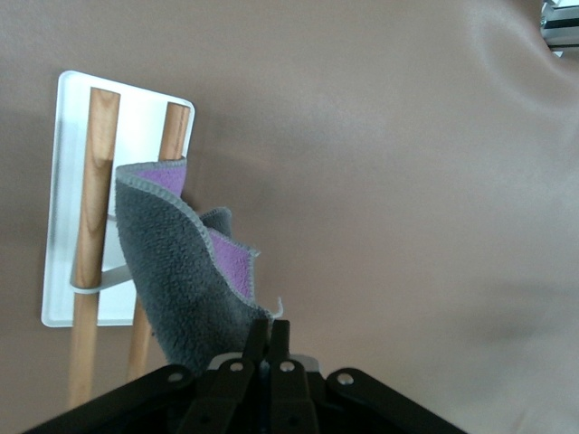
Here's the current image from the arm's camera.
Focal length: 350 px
How far into the scene is the white base plate seen at (137,112), counting from the camera (m)? A rough figure will do.
0.31m
If I drew a straight line from the white base plate seen at (137,112) to the towel seen at (176,272), how long would it be (m)? A rough figure will do.
0.21m
Out of the towel seen at (176,272) and the surface at (1,305), which is closer in?
The towel seen at (176,272)
What's farther from the viewpoint: the surface at (138,278) or the surface at (48,95)?
The surface at (48,95)
Please compute the straight-line distance between the surface at (48,95) and the surface at (1,305). Report lengths in m. A rough figure will do.
0.20m
From this vantage point, how far off is the surface at (166,238) (m)? A rough figure will do.
0.15m
how far away is the surface at (220,230) from the camera in this shot
Report lengths in m. A rough figure will do.
0.31m
